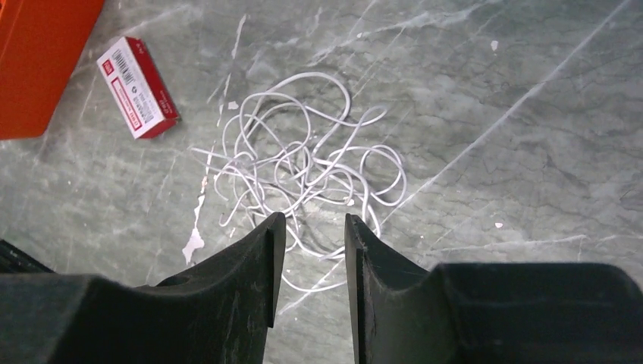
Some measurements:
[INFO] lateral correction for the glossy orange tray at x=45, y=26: Left
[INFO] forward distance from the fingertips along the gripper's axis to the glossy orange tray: 16 centimeters
